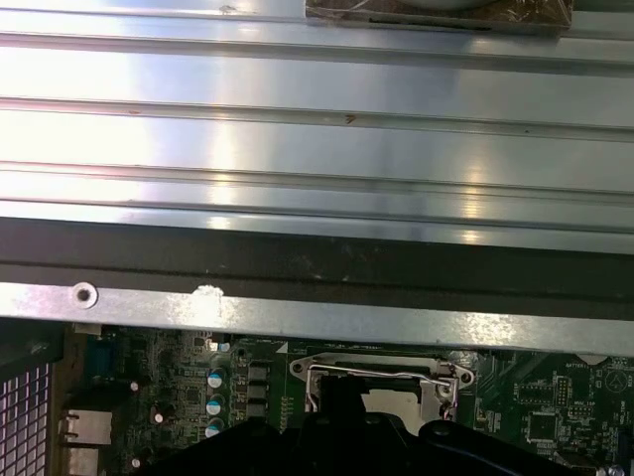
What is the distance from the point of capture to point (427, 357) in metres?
0.221

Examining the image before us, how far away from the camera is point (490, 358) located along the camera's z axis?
0.221 m

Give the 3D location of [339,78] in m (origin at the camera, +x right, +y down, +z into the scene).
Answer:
(0.014, -0.101, 0.249)

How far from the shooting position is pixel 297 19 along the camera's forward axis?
0.248 metres

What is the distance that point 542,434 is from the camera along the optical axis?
0.221 meters

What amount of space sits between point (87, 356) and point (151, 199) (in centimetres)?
9.8

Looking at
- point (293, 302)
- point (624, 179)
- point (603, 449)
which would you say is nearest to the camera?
point (293, 302)

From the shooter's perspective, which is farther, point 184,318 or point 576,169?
point 576,169

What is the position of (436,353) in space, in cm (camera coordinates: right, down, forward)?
(6.8, 6.5, 22.2)

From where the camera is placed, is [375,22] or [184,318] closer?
[184,318]

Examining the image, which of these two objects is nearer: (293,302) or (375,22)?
(293,302)

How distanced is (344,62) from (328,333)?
0.219 metres

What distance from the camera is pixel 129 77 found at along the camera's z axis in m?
0.240

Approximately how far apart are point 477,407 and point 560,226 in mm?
121

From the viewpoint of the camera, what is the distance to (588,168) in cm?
24.3

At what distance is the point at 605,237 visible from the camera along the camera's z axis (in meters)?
0.237

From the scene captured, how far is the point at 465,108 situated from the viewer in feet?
0.811

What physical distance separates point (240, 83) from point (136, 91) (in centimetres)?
6.4

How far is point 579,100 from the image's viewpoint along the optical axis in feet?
0.800

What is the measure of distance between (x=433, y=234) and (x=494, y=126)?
0.258 feet

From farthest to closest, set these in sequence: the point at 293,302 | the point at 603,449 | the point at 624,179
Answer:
the point at 624,179 → the point at 603,449 → the point at 293,302

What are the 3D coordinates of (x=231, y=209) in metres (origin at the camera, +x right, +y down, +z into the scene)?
(-0.054, -0.018, 0.248)

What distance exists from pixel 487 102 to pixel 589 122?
0.064 m
